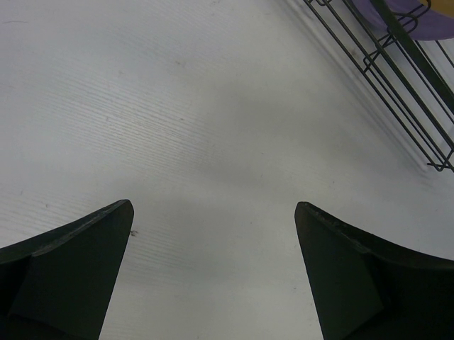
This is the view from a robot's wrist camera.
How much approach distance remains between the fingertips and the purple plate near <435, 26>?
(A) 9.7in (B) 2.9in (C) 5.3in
A

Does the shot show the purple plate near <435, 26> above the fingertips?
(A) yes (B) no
A

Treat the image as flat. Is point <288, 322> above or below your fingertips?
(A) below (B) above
A

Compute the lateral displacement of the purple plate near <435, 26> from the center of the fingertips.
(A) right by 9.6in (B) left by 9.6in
A

